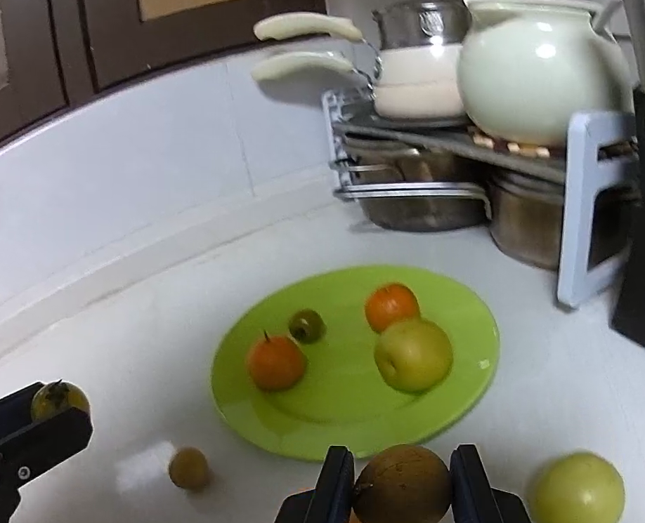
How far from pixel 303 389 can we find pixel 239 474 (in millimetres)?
81

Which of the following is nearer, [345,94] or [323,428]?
[323,428]

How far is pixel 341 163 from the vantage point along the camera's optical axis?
521 mm

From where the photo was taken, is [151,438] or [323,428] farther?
[151,438]

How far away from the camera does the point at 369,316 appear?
0.340m

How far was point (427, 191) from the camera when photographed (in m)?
0.441

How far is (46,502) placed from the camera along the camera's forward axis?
0.835 feet

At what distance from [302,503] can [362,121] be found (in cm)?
49.6

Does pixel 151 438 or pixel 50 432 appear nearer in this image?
pixel 50 432

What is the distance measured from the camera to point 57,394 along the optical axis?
14.9cm

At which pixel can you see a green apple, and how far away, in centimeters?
[578, 496], 14.8 centimeters

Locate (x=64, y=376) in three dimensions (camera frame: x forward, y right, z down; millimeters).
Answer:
(403, -289, 108)

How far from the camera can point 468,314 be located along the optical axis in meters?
0.323

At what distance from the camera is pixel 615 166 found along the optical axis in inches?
10.69

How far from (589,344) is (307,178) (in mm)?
454

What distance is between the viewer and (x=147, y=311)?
48.1 centimetres

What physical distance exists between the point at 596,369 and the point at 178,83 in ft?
1.835

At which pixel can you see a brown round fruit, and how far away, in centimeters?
(401, 490), 9.7 centimeters

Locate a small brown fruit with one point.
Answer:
(189,468)

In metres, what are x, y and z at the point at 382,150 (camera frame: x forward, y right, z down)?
(0.464, 0.062, -0.123)
